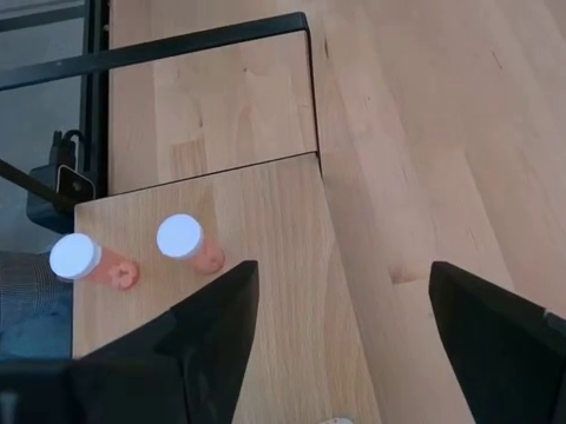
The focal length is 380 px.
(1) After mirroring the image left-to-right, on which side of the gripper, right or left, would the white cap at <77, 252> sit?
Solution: right
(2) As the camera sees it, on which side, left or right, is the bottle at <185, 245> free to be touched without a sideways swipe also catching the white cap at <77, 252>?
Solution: right
